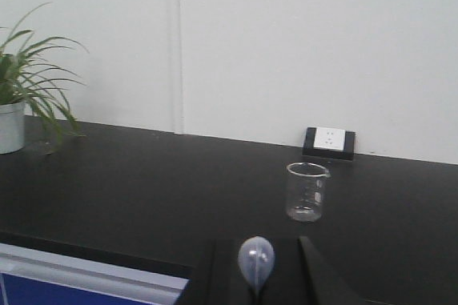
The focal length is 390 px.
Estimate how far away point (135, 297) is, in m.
0.685
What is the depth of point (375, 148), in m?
1.208
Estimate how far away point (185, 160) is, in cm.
107.3
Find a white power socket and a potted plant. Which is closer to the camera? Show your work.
White power socket: at (330, 138), depth ≈ 118.2 cm
Potted plant: at (27, 88), depth ≈ 105.6 cm
Comparison: 105.6 < 118.2
Closer to the camera: potted plant
